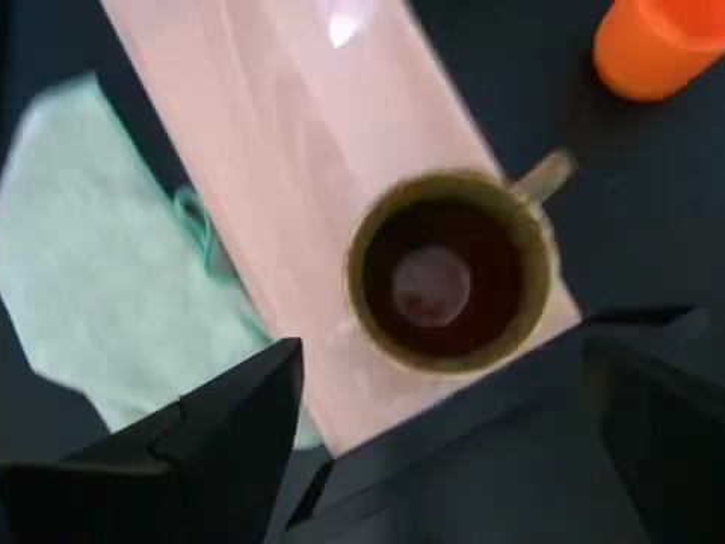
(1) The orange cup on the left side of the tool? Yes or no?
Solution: no
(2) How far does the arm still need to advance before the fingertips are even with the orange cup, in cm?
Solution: 25.2
